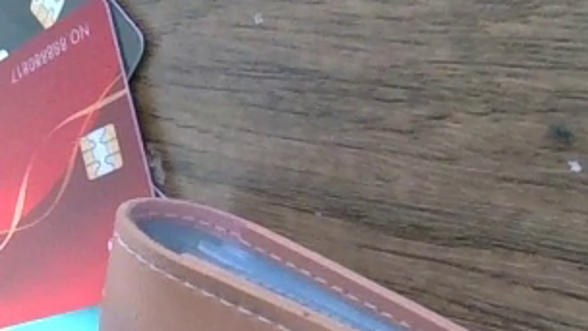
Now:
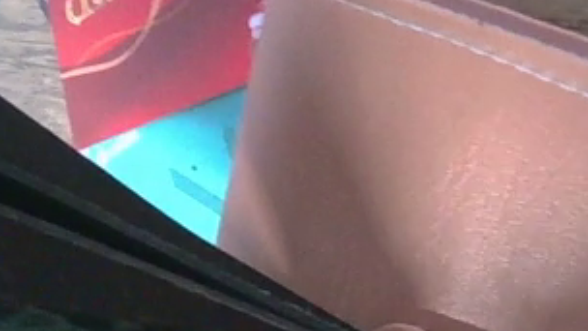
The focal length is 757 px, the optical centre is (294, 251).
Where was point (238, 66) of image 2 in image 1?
[101, 282]
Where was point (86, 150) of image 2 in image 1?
out of view
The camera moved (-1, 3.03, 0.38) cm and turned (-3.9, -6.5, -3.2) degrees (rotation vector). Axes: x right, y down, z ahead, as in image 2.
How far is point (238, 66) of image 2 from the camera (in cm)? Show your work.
Match in image 1: (101, 282)
Lens distortion: small
With the camera's turn undone = (101, 282) rotated by (3.9, 6.5, 3.2) degrees = (190, 222)
Shift in y = 222 − 66 = 156 px
Pixels from centre = 222 − 251 = -29 px
Depth = (focal length × move down − pixels from centre × move ahead) / shift = (757 × 3.03 − (-29) × 0.38) / 156 = (2293.71 − (-11.02)) / 156 = 2304.73 / 156 = 14.8 cm
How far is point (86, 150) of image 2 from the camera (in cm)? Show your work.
Match in image 1: out of view, so can't triangulate
Depth by eye ≈ 19.1 cm
